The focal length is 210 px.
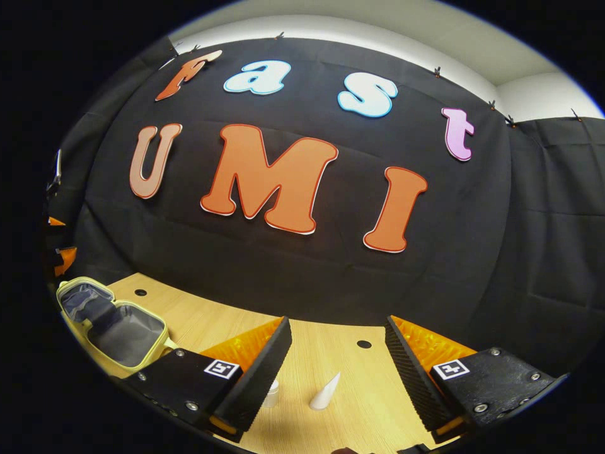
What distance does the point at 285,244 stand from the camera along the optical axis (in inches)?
23.58

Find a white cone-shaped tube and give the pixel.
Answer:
(326, 390)

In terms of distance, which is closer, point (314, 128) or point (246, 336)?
point (246, 336)

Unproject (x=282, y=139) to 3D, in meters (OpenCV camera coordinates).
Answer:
(-0.069, -0.291, 0.541)

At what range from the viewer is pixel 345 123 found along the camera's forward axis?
0.534 metres

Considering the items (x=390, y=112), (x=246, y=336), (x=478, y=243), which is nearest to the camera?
(x=246, y=336)

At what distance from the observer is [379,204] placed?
0.575m

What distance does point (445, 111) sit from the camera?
514 millimetres

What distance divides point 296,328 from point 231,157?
66.5cm

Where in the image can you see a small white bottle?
(271, 393)

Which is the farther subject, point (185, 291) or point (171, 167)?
point (185, 291)

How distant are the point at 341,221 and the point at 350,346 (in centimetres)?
47.4

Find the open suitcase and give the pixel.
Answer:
(114, 325)

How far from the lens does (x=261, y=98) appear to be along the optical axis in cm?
52.1

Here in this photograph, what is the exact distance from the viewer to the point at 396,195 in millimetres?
570

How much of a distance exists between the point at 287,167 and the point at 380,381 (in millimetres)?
738

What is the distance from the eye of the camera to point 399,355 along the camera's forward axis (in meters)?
0.087

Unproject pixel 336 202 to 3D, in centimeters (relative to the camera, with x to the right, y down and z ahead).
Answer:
(9.8, -8.2, 57.2)

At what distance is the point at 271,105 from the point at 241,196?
0.340 metres

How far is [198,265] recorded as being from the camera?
0.626 m

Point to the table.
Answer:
(334, 340)
